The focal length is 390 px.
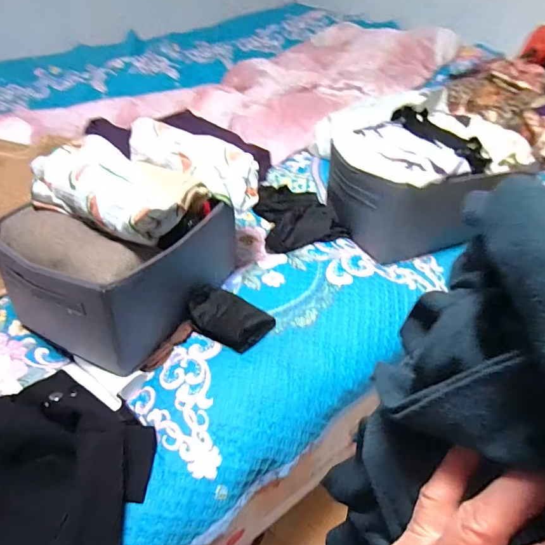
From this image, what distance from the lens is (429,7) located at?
6.325 feet

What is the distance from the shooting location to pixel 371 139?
88.2cm

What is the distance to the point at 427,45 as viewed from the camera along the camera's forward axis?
1.62m

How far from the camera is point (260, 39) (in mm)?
1966

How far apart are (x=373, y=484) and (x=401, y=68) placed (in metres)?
1.67

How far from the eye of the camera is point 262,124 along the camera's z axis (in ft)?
4.12

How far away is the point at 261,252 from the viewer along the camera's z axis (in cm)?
88.1

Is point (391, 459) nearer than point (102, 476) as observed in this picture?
Yes

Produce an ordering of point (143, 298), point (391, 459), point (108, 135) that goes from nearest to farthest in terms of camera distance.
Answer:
1. point (391, 459)
2. point (143, 298)
3. point (108, 135)

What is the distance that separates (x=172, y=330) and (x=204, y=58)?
1.48 m

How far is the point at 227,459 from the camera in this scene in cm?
54.1

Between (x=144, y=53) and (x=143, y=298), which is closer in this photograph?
(x=143, y=298)

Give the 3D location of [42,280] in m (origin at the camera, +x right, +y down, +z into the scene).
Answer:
(-0.322, 0.015, 0.546)

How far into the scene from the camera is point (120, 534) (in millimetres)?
458

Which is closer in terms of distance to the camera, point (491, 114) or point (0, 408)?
point (0, 408)

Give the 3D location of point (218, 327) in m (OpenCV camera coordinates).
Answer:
(-0.095, 0.099, 0.681)

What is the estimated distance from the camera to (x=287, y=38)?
1994mm

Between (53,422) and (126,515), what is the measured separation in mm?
155

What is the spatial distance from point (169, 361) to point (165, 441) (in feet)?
0.49

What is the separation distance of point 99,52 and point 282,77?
0.80m

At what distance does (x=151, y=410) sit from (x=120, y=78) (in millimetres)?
1447

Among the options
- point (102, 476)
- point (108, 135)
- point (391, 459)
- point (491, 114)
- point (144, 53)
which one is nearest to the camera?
point (391, 459)

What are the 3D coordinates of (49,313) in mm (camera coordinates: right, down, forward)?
(-346, 66, 601)
